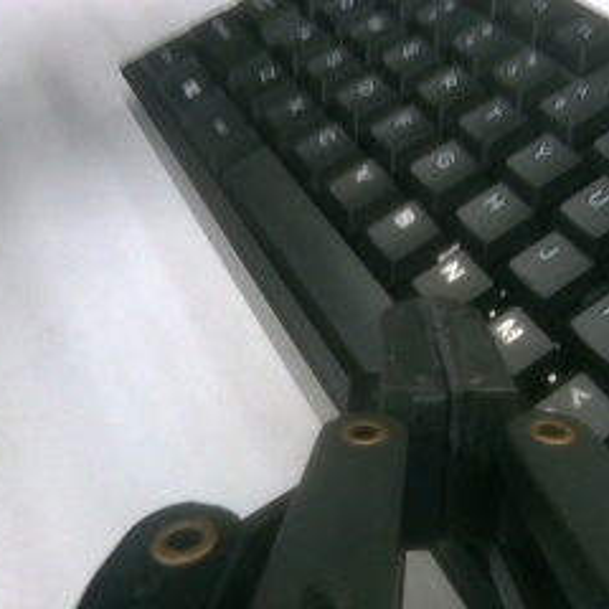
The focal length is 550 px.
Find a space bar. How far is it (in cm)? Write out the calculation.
Position in the image: (343, 298)
Edges: (285, 283), (341, 238)
Size in pixels = √((341 - 285)² + (283 - 238)²) = 72 px
Physical size ≈ 1.7 cm
Depth = focal length · physical size / size in pixels = 550 · 1.7 / 72 = 13.0 cm
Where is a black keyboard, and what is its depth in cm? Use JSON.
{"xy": [473, 153], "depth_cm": 14.2}
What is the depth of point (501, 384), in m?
0.07
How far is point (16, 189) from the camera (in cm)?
19.0
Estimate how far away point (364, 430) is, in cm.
6.9
